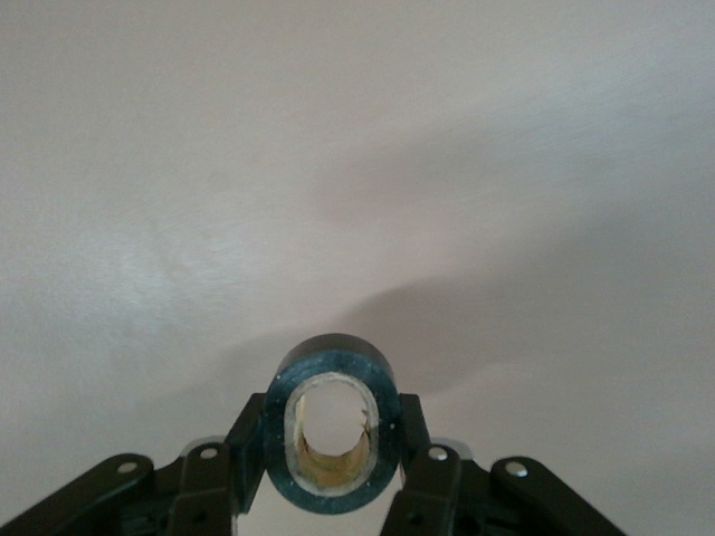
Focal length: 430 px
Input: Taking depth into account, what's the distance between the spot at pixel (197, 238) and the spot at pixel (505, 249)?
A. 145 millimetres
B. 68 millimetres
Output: A
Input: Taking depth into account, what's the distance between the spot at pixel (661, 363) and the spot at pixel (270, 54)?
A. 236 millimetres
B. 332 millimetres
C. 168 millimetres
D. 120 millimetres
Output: A
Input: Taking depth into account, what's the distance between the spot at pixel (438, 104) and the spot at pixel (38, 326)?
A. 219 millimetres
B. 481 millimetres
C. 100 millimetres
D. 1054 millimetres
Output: A
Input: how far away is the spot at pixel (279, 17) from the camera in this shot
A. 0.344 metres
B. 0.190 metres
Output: B
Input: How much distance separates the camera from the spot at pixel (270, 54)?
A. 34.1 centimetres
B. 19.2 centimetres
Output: B
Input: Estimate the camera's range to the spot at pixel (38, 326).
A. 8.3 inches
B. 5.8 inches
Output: A
